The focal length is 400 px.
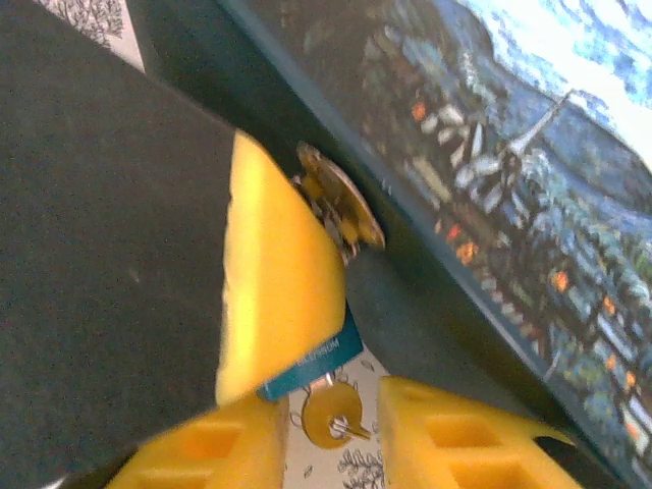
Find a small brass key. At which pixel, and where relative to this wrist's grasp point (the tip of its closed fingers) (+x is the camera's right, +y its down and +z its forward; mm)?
(328,416), offset (-1, 17, 28)

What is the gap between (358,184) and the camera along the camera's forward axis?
0.211 ft

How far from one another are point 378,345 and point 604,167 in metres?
0.07

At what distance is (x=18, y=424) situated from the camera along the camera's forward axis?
0.04 m

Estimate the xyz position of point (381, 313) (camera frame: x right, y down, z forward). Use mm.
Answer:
(13, 17, 96)

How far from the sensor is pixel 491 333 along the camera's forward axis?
0.06m

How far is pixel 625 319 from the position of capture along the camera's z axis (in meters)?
0.06

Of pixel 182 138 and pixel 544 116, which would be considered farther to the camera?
pixel 544 116

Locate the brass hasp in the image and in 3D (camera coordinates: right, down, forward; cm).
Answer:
[342, 199], at (0.2, -0.8, 6.8)

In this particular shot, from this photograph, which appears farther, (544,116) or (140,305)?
(544,116)

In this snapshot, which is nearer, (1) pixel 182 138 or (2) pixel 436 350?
(1) pixel 182 138

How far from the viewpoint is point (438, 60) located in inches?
2.61

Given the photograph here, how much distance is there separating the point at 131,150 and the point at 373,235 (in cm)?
3.9

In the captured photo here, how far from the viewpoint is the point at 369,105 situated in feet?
0.20

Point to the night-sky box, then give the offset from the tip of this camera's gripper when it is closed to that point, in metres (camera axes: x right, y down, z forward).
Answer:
(509, 153), offset (0.029, -0.051, -0.027)

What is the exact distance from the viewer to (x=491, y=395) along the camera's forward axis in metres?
0.08

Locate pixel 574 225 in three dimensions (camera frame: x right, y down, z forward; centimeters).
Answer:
(4.1, -0.3, 6.6)

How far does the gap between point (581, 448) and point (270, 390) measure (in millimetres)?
52

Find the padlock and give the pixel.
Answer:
(316, 357)

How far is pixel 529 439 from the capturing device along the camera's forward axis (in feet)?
0.20

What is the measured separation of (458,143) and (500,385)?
0.04 meters
